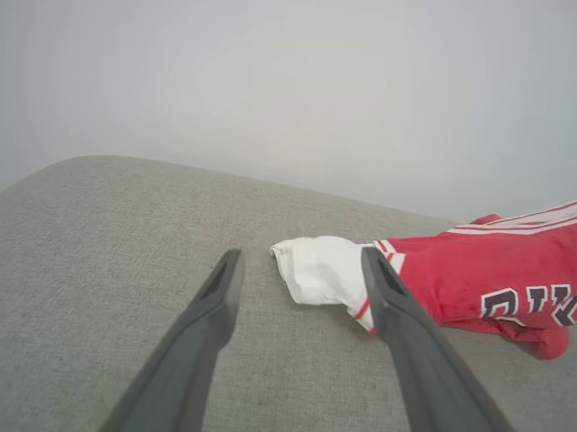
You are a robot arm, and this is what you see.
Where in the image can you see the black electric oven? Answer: Not in view
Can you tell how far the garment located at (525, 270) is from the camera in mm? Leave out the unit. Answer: 208
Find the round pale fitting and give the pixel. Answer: No round pale fitting in this image
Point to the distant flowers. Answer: Distant flowers not found
